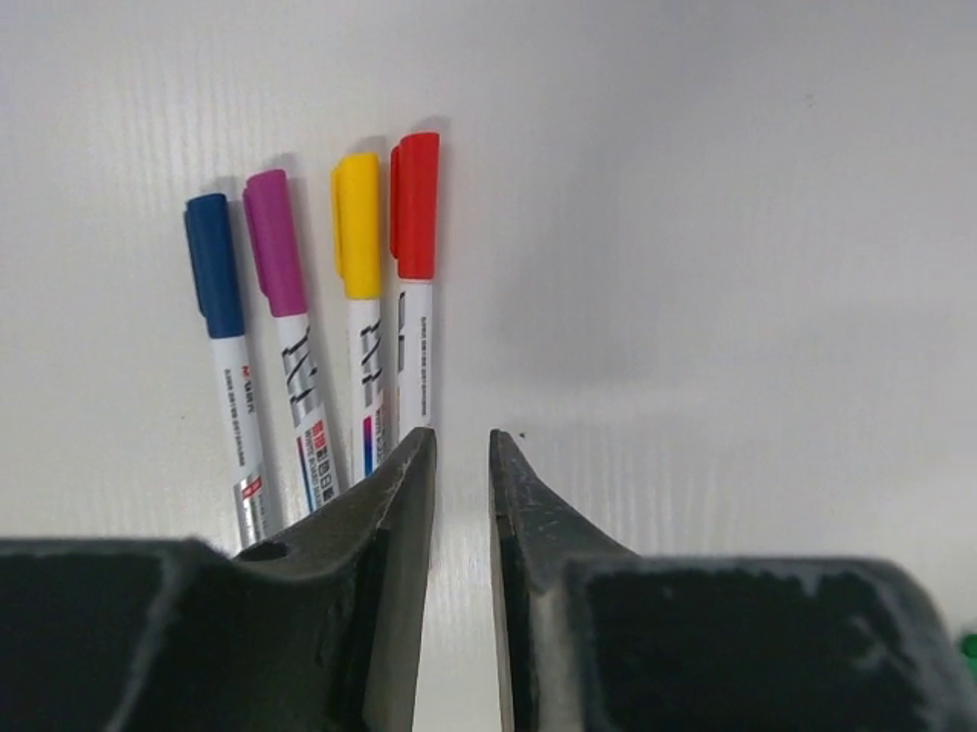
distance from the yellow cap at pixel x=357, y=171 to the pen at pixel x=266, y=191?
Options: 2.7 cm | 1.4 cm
2.7 cm
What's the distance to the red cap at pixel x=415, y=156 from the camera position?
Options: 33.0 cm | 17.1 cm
17.1 cm
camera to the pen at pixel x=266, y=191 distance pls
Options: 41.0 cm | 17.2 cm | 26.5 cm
17.2 cm
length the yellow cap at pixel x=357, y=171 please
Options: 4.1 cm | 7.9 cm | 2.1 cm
4.1 cm
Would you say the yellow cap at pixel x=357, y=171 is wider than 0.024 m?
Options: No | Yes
No
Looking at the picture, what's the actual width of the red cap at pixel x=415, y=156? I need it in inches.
0.5 in
